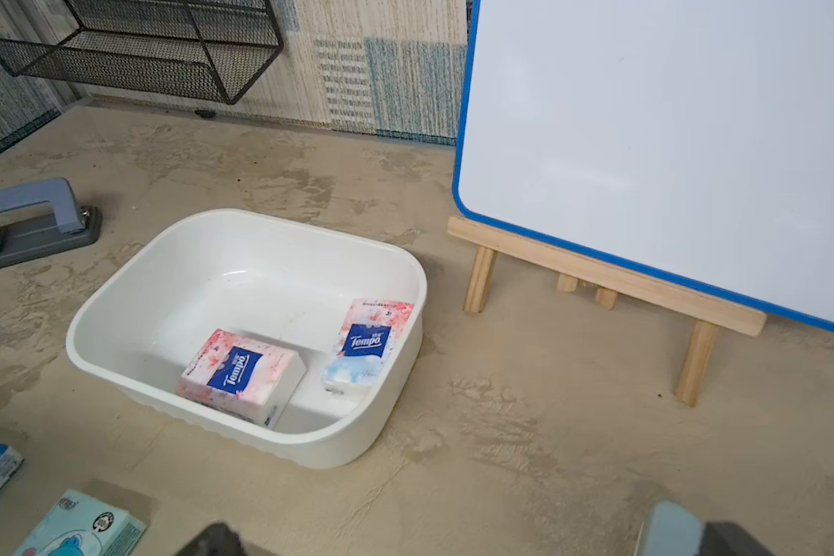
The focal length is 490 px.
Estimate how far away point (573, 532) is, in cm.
30.9
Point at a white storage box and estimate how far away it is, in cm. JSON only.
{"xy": [100, 310], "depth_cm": 37.3}
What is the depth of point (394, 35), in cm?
57.3
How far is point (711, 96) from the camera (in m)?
0.287
